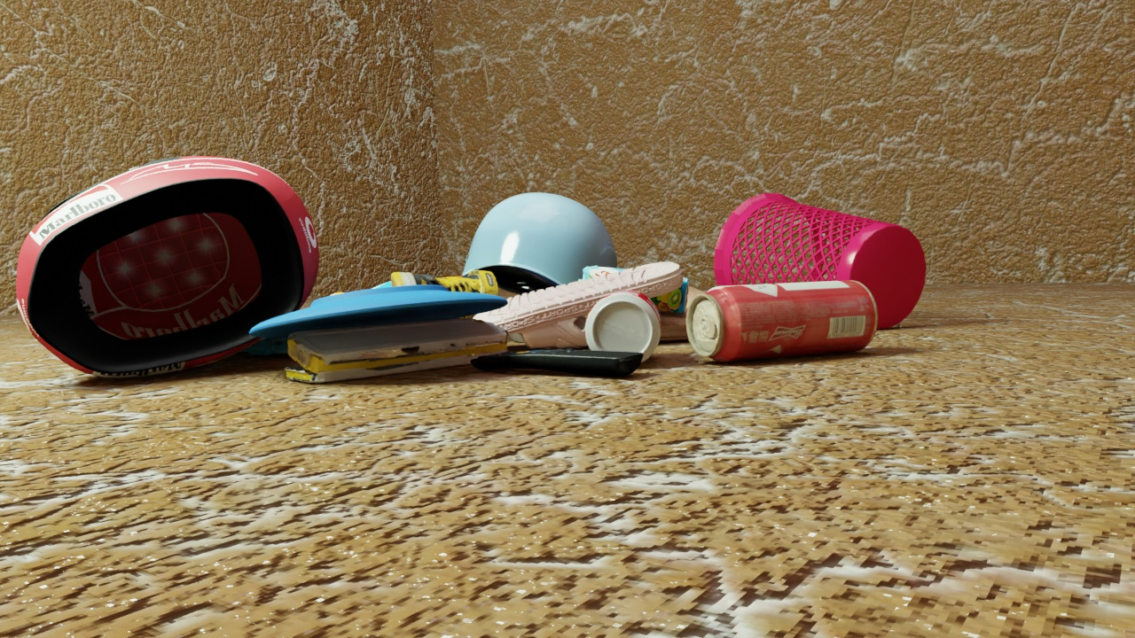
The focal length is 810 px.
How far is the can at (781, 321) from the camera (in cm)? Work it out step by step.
Edge pixels: (686, 327), (877, 310)
Real size across the view ~ 17.1 cm
Size in pixels = sqrt((877 - 686)**2 + (327 - 310)**2) = 192 px
Distance from the camera = focal length * real size / size in pixels = 810 * 17.1 / 192 = 72.1 cm
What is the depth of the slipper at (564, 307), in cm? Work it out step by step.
Edge pixels: (473, 318), (681, 268)
Real size across the view ~ 23.3 cm
Size in pixels = sqrt((681 - 473)**2 + (318 - 268)**2) = 214 px
Distance from the camera = focal length * real size / size in pixels = 810 * 23.3 / 214 = 88.2 cm
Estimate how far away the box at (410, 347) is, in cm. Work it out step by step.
Edge pixels: (292, 359), (507, 341)
Real size across the view ~ 19.5 cm
Size in pixels = sqrt((507 - 292)**2 + (359 - 341)**2) = 216 px
Distance from the camera = focal length * real size / size in pixels = 810 * 19.5 / 216 = 73.1 cm
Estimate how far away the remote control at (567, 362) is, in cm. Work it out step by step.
Edge pixels: (477, 357), (640, 365)
Real size across the view ~ 13.5 cm
Size in pixels = sqrt((640 - 477)**2 + (365 - 357)**2) = 163 px
Distance from the camera = focal length * real size / size in pixels = 810 * 13.5 / 163 = 67.1 cm
